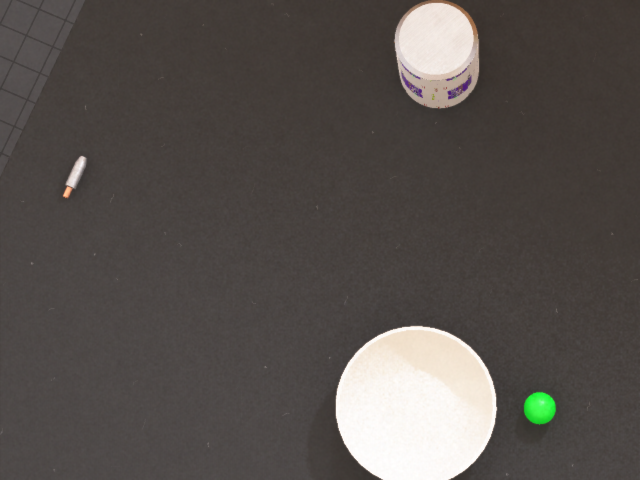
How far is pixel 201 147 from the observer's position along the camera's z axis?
2.038 meters

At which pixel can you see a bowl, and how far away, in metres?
(416, 405), 1.973 metres

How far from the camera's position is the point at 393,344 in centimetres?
196.3

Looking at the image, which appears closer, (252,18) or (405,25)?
(405,25)

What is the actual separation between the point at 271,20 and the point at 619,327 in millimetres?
436

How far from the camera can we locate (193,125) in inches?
80.41

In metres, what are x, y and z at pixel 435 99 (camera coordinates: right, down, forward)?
(0.106, -0.129, 1.990)

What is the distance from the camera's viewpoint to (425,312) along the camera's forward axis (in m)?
1.992

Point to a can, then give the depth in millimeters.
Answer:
[437,53], 1923 millimeters

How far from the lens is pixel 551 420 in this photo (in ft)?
6.446

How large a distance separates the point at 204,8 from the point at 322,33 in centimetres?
11.6

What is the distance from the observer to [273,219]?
2.020 meters

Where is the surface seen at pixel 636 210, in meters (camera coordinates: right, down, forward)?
(0.290, -0.027, 1.994)

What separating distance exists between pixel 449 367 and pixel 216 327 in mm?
218

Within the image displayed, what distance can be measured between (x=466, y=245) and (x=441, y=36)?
20.2 cm

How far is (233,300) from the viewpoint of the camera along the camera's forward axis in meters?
2.008

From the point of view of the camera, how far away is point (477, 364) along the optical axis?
1.943 metres
